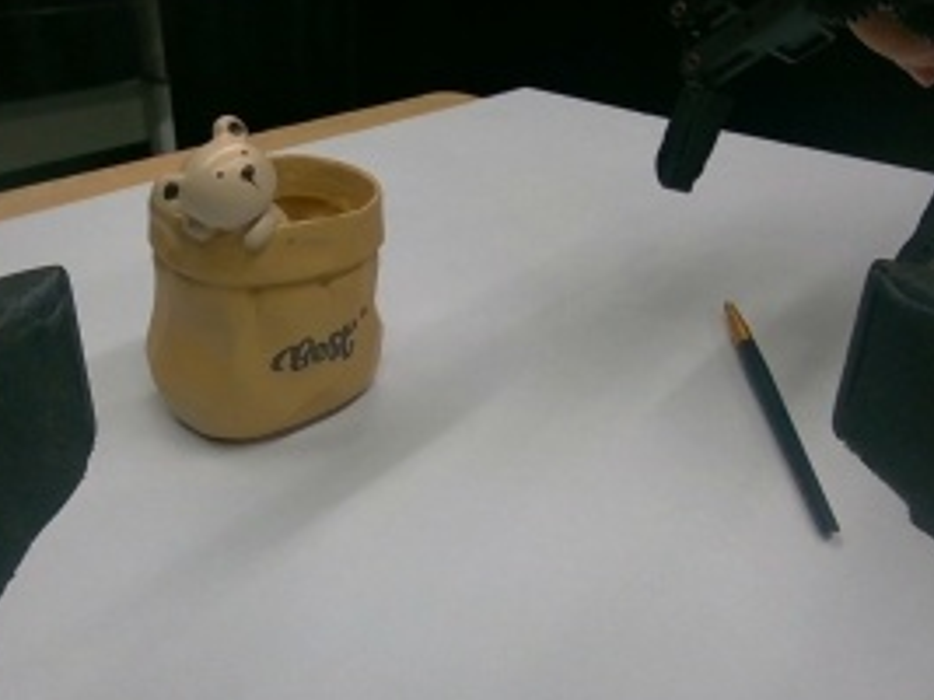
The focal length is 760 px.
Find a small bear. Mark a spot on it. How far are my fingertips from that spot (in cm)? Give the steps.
Where the fingertips would meet: at (477, 331), depth: about 11.2 cm
Small bear: at (222, 190), depth: about 20.8 cm
Forward = object depth - fingertip depth = 20.8 - 11.2 = 9.6 cm
Right of the fingertips: about -6.1 cm
Down from the fingertips: about -3.7 cm
Straight-line distance = sqrt(forward^2 + right^2 + down^2) = sqrt(9.6^2 + (-6.1)^2 + (-3.7)^2) = 12.0 cm
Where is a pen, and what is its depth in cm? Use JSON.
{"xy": [760, 379], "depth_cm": 29.9}
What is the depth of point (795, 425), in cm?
28.0
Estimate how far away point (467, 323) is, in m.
0.339
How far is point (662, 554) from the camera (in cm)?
22.2
